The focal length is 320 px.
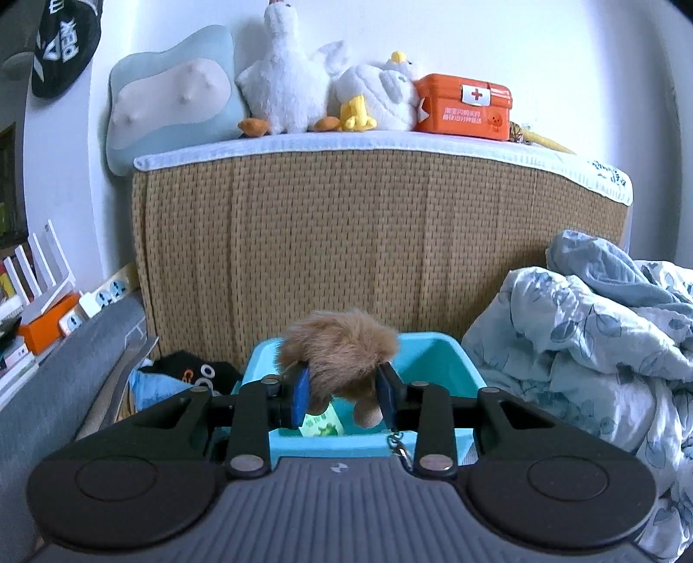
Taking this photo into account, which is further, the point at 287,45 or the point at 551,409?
the point at 287,45

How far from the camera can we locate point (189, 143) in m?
0.501

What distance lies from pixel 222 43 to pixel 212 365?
2.095 feet

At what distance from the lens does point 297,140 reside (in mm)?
481

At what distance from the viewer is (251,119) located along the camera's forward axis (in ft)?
1.557

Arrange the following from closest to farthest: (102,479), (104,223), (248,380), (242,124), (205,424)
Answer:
(102,479)
(205,424)
(248,380)
(242,124)
(104,223)

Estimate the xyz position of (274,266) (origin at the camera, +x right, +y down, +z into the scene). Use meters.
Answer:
(-0.116, -0.041, 0.537)

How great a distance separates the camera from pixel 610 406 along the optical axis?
26.8 centimetres

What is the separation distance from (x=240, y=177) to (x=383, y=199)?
24.0 cm

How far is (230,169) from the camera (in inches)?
19.11

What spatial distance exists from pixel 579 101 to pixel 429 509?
104.3 cm

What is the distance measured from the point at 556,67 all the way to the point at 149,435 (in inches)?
40.71

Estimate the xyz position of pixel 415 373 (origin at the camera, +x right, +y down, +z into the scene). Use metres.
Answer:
(0.098, 0.113, 0.425)

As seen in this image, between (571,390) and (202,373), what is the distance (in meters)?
0.552

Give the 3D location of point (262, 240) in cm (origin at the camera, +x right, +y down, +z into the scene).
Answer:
(-13.3, -8.3, 52.3)

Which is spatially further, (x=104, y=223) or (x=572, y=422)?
(x=104, y=223)

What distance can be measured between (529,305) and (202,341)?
55.2cm

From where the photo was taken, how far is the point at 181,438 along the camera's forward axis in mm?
63

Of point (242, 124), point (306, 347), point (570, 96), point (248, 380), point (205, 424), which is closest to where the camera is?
point (205, 424)

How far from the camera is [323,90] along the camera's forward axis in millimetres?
532

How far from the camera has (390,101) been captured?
0.518 metres

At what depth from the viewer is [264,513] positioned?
0.045 m

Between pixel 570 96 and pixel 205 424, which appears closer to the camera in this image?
pixel 205 424
